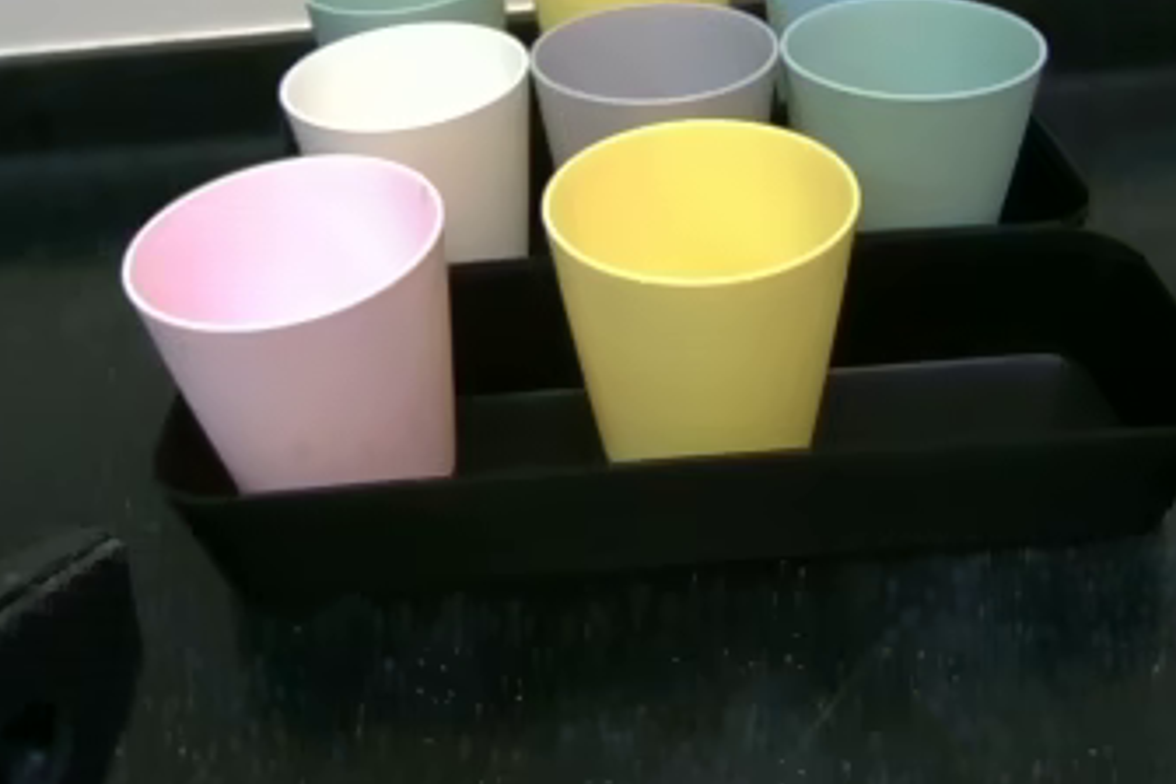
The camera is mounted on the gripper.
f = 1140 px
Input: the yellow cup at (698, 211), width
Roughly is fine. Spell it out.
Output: seven centimetres
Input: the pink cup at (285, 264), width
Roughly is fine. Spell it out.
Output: seven centimetres
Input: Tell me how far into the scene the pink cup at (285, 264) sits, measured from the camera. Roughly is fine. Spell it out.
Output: thirty-two centimetres
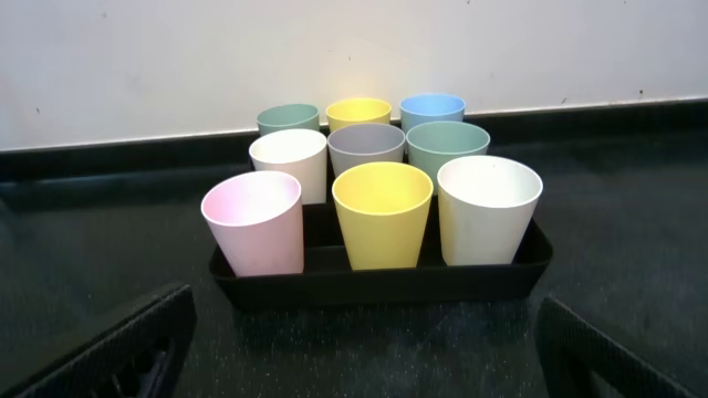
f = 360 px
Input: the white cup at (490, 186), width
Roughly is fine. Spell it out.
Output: seven centimetres
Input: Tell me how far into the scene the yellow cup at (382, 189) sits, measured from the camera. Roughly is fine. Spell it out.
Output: thirty-two centimetres
